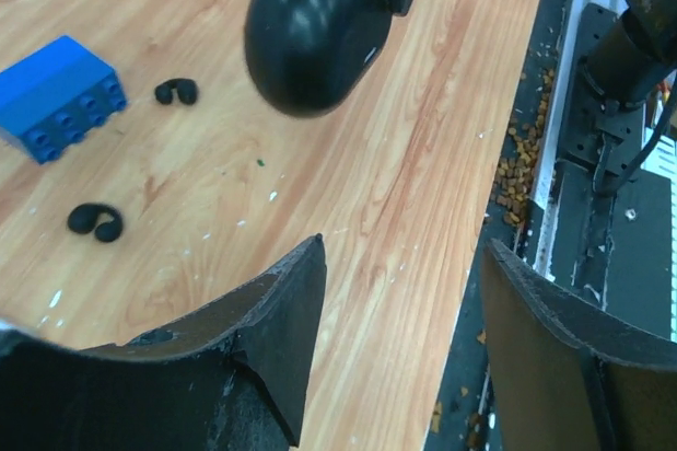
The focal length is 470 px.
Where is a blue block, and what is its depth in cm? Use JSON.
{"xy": [56, 95], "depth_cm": 26.1}
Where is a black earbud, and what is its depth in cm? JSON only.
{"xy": [84, 216], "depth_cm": 25.8}
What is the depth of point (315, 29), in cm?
10.0
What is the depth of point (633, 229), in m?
0.362
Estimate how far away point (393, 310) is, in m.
0.289
